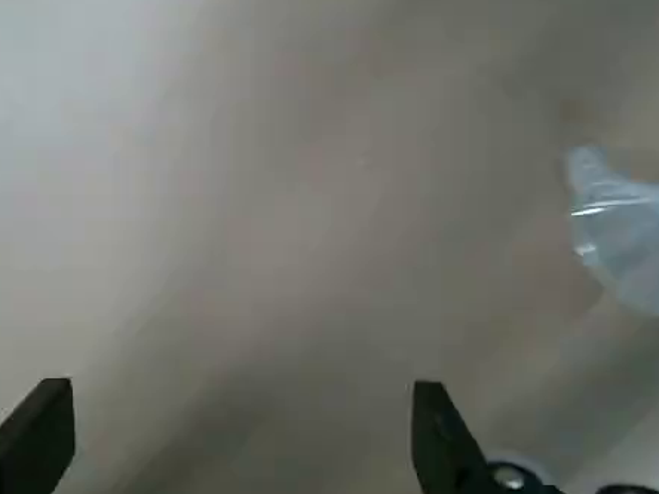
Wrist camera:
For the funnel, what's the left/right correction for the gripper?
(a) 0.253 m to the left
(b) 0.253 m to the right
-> b
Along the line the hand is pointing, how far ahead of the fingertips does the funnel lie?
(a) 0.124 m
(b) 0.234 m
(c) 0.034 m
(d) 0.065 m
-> b
